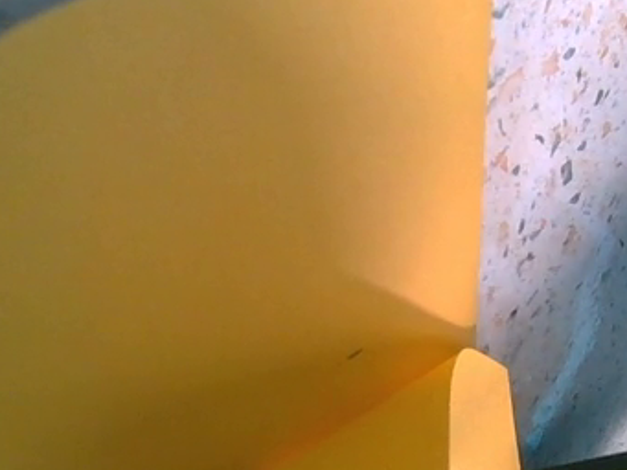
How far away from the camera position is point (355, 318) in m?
0.078

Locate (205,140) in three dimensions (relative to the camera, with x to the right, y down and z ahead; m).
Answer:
(-0.008, -0.007, 0.057)

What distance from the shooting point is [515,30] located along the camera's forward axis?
0.090 metres

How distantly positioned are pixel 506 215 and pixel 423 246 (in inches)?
1.13

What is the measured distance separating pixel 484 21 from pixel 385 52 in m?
0.016

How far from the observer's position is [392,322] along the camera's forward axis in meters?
0.083

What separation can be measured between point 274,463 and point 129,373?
0.026m

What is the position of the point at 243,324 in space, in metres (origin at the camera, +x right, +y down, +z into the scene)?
(-0.006, 0.008, 0.067)

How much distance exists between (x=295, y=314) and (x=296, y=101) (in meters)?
0.021

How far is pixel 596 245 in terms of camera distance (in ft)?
0.440

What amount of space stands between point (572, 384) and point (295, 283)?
10.9 centimetres

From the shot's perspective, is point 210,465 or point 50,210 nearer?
point 50,210

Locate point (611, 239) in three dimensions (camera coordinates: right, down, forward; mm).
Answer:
(59, 1, 138)

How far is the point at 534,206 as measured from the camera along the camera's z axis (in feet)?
0.361

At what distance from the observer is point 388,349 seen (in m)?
0.085

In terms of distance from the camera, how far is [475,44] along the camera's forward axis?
75mm

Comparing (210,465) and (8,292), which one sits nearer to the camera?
(8,292)

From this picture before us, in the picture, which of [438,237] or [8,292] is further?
[438,237]

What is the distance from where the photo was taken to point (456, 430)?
0.303 ft

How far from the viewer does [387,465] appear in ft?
0.270
